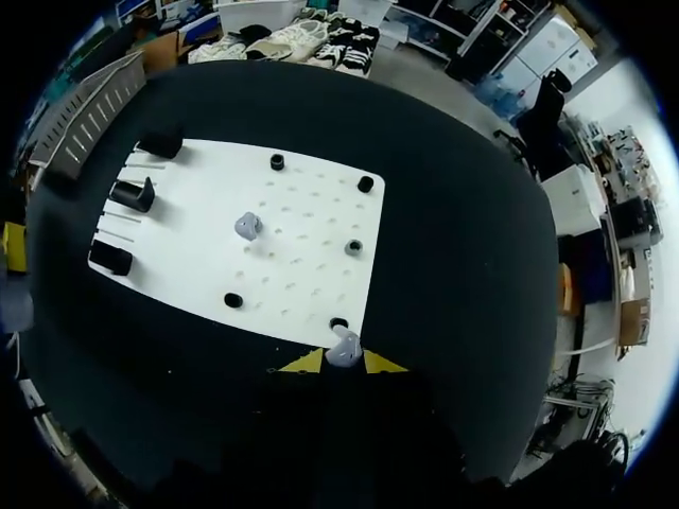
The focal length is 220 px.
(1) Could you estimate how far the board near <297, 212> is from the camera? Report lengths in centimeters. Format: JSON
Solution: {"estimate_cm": 17.7}
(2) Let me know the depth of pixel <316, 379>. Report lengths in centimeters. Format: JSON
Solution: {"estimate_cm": 8.5}
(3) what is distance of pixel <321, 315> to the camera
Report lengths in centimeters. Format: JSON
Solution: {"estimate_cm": 16.8}
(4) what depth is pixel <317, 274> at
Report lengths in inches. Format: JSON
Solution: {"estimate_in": 6.8}
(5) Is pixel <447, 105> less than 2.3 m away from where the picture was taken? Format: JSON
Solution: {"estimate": true}
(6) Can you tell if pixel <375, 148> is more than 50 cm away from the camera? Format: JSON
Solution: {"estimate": false}
